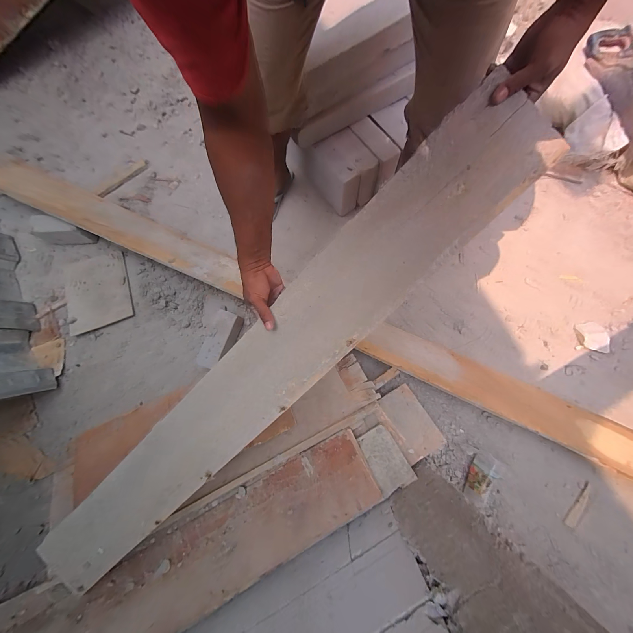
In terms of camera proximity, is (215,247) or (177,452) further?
(215,247)

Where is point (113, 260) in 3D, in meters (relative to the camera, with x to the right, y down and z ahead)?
(-0.778, -0.213, 1.017)

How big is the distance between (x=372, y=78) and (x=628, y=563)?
1616 mm

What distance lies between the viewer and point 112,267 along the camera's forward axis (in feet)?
3.307

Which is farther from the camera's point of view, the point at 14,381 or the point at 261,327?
the point at 14,381

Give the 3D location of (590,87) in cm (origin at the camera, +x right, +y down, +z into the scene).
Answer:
(95.7, -80.0, 92.7)

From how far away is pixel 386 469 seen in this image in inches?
29.91

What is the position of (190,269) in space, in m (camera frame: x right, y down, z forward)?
(-0.432, -0.160, 0.913)

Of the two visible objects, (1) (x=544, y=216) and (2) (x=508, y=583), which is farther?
(1) (x=544, y=216)

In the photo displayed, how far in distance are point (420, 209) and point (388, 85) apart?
65.3 cm

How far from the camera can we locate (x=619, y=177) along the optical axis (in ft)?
3.253

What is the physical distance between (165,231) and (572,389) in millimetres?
1517

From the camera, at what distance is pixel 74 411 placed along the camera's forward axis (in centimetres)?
92.1

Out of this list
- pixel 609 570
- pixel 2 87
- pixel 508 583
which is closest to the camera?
pixel 508 583

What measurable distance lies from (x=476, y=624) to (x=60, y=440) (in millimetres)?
1198

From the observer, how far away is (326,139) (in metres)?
0.883

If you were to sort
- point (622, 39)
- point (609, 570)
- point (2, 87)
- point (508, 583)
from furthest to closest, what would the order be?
point (2, 87)
point (622, 39)
point (609, 570)
point (508, 583)

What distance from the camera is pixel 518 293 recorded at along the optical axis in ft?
3.140

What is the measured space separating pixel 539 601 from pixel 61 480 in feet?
3.989

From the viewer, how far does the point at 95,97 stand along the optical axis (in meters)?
1.224

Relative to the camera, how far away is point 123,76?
1243mm

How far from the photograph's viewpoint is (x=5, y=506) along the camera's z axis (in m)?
0.856

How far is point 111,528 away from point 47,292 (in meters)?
0.874
